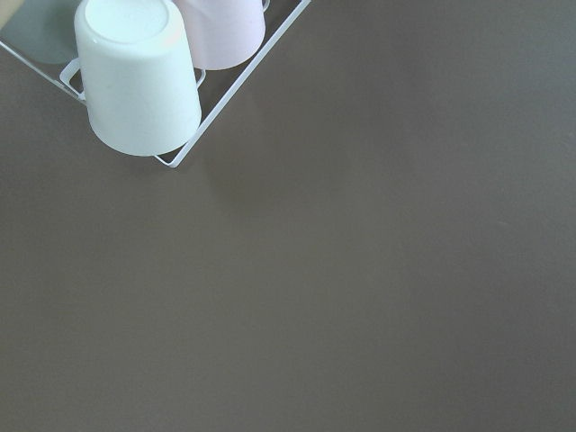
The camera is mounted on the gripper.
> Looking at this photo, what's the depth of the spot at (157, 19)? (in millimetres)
226
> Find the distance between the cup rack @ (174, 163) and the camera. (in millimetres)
375
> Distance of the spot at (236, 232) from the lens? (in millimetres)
373
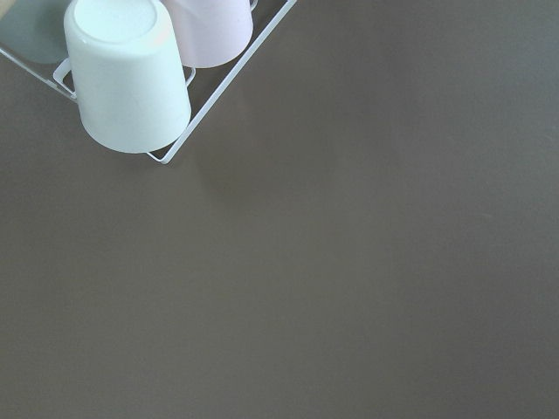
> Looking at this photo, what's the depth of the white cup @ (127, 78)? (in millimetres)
228
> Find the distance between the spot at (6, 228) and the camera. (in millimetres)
372
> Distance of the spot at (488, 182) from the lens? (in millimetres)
371
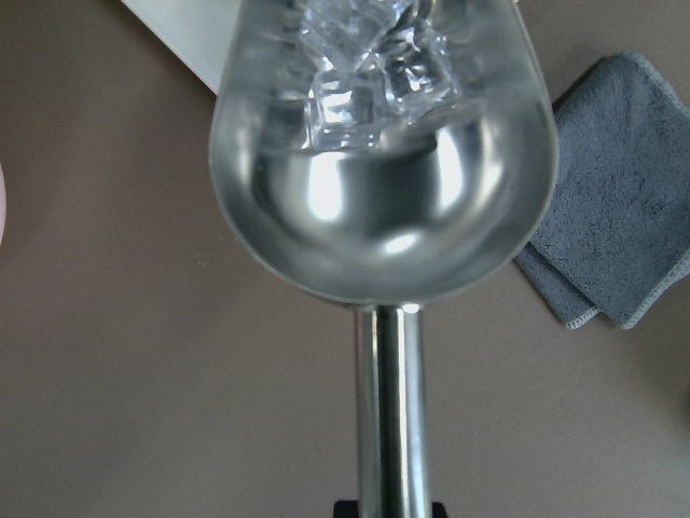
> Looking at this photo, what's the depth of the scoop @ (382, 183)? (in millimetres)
163
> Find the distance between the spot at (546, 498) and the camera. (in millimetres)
321
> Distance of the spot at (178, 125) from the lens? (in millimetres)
302
